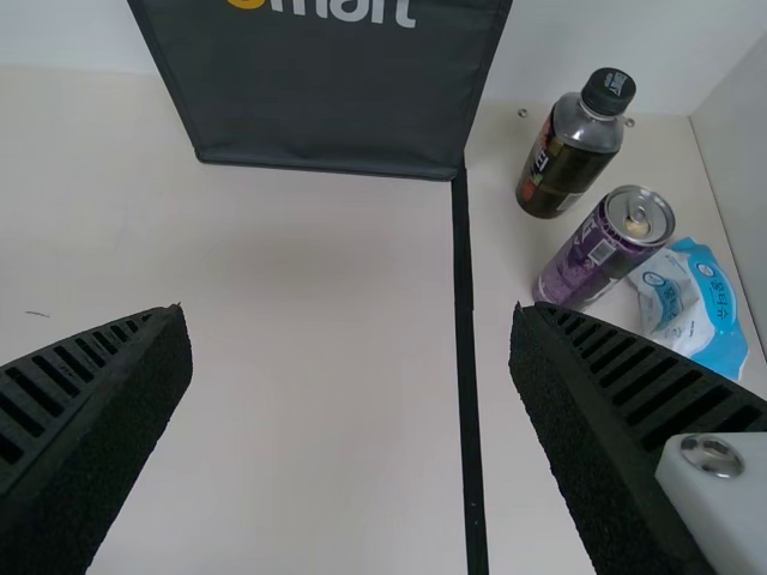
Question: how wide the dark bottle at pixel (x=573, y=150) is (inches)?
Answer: Best guess: 2.8 in.

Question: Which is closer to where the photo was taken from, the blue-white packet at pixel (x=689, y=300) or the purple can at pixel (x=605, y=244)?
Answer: The purple can is the nearer one.

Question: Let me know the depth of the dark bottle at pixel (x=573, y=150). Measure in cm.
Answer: The dark bottle at pixel (x=573, y=150) sits about 43.0 cm away.

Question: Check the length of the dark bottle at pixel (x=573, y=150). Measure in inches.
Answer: About 6.4 in.

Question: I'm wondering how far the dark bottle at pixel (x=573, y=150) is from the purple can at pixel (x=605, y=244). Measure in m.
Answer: It's about 0.117 m.

